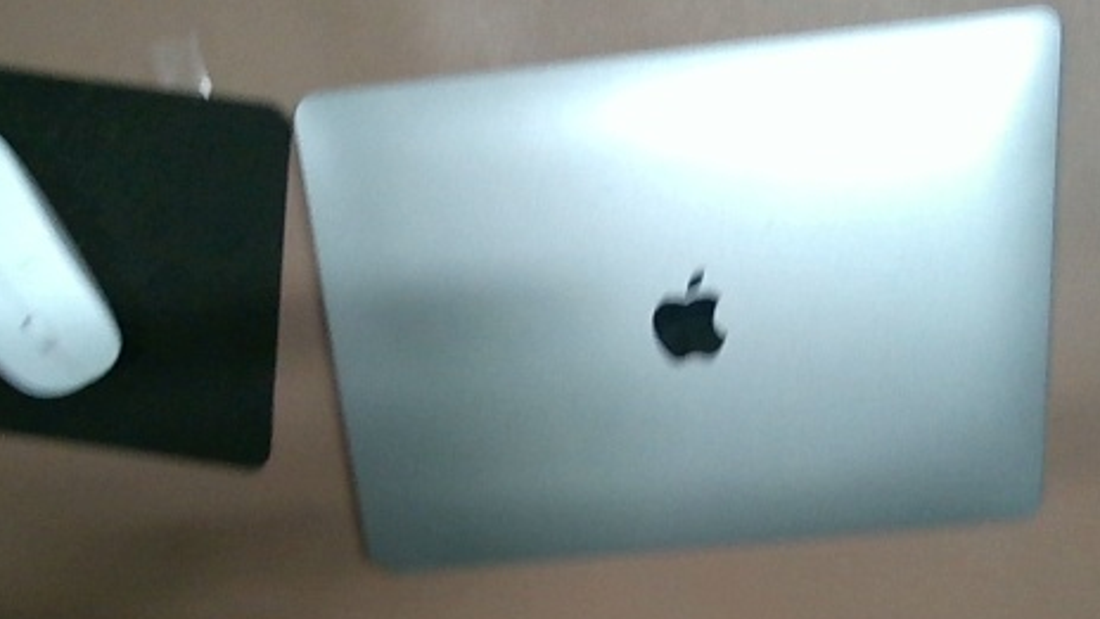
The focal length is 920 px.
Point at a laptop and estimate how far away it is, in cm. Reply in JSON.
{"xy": [679, 297], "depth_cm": 38.7}
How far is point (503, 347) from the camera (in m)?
0.395
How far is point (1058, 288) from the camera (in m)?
0.385
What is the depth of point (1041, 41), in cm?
35.6
